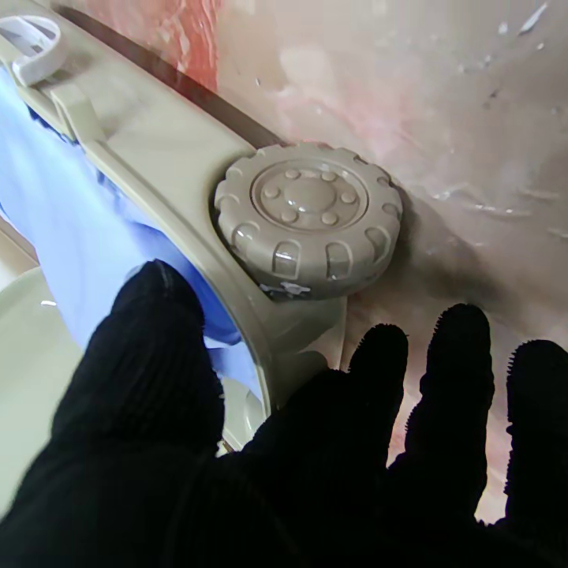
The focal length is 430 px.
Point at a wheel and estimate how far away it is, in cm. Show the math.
Pixel: (308, 216)
Opposite edges: (219, 227), (400, 216)
Size in pixels = √((400 − 219)² + (227 − 216)²) = 181 px
Real size ≈ 5.1 cm
Distance from the camera = focal length × real size / size in pixels = 430 × 5.1 / 181 = 12.1 cm
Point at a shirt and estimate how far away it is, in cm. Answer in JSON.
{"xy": [61, 204], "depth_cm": 15.1}
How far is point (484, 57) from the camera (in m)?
0.10
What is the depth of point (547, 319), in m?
0.13
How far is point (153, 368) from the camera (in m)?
0.07
